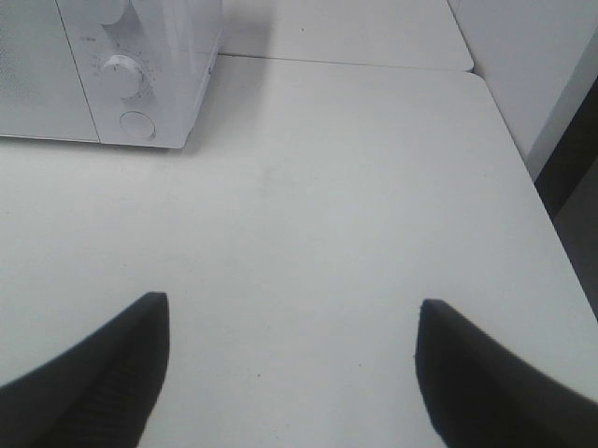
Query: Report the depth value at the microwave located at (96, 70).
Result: 17.9 in
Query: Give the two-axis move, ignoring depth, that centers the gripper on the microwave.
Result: 7.4 in left and 1.3 in up
